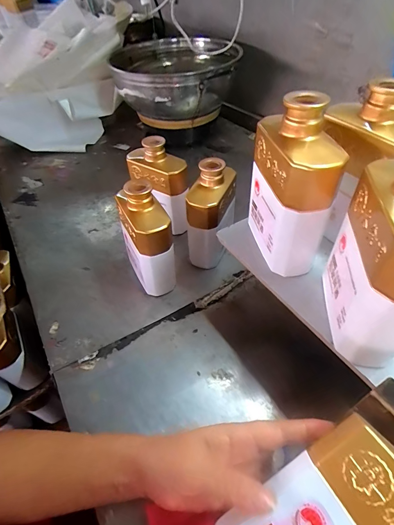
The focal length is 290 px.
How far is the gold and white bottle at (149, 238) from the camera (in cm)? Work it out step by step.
Opposite edges: (136, 180), (161, 296)
True size ≈ 17.8 cm
Size in the image = √((161 - 136)² + (296 - 180)²) = 119 px
Depth = focal length × true size / size in the image = 290 × 17.8 / 119 = 43.4 cm
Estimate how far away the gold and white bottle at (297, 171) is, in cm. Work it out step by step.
Opposite edges: (307, 90), (289, 276)
True size ≈ 19.3 cm
Size in the image = √((307 - 289)² + (276 - 90)²) = 187 px
Depth = focal length × true size / size in the image = 290 × 19.3 / 187 = 29.9 cm
